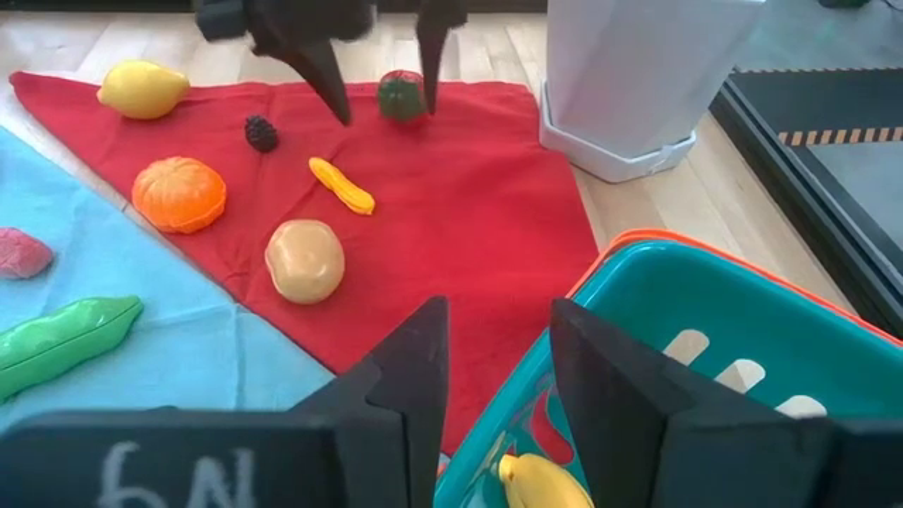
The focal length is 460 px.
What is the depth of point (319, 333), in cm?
25.8
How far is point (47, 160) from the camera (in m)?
0.330
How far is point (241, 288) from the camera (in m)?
0.273
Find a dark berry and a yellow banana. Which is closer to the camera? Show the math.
Dark berry: at (260, 133), depth ≈ 34.0 cm
Yellow banana: at (543, 484), depth ≈ 19.6 cm
Compare the depths: 19.6 < 34.0
Closer: yellow banana
